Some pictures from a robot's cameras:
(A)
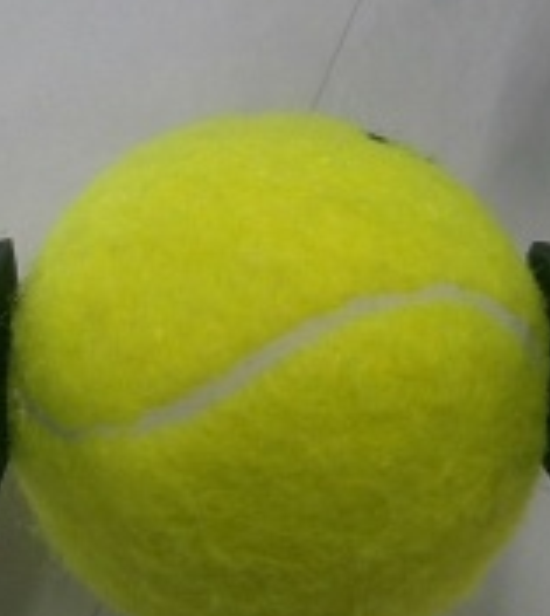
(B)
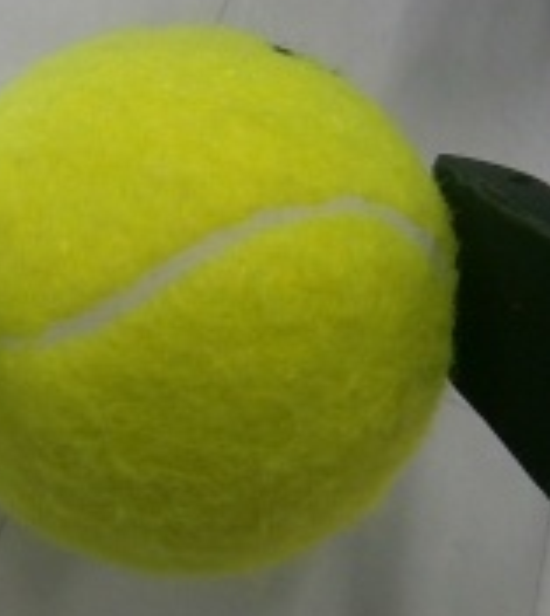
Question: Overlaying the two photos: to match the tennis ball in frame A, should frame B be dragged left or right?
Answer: Right

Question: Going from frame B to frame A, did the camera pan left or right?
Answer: Left

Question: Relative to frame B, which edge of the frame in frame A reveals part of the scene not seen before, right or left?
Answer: Left

